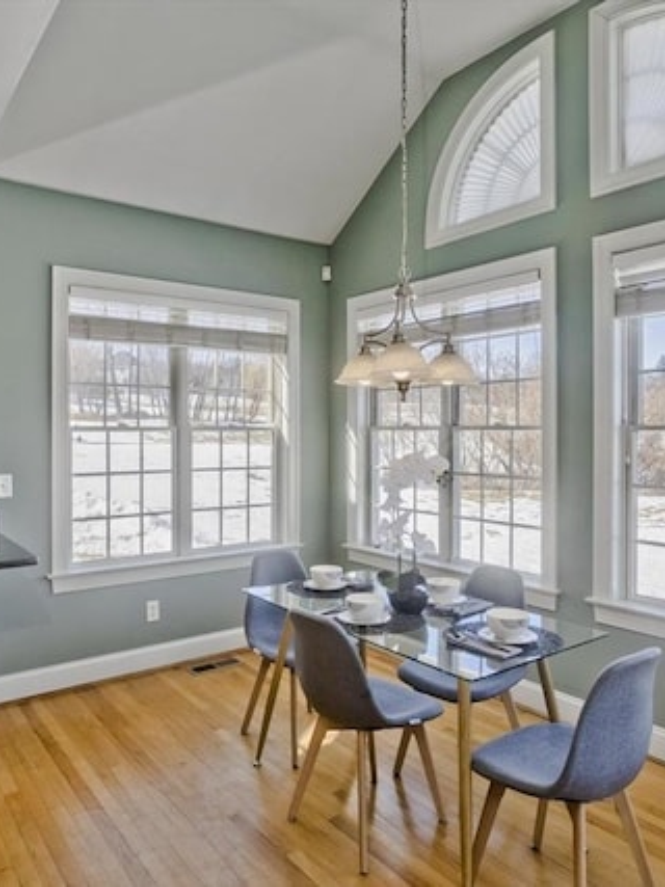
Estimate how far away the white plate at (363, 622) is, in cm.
253.8
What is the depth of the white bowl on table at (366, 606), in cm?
253.9
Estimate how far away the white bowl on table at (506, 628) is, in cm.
229.9
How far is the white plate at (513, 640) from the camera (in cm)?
229.3
